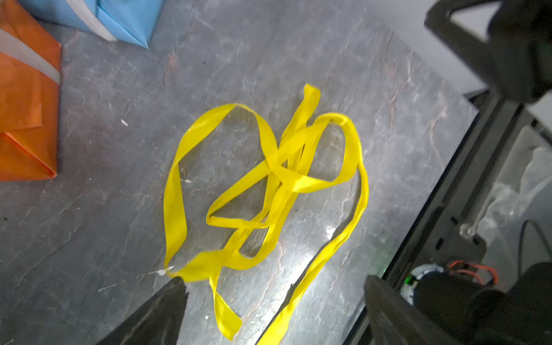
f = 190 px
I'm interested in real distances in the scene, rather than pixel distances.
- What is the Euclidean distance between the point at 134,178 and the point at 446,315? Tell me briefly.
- Just about 31.6 cm.
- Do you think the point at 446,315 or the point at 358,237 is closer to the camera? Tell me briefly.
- The point at 446,315, it seems.
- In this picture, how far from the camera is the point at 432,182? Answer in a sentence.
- I'd say 24.9 cm.
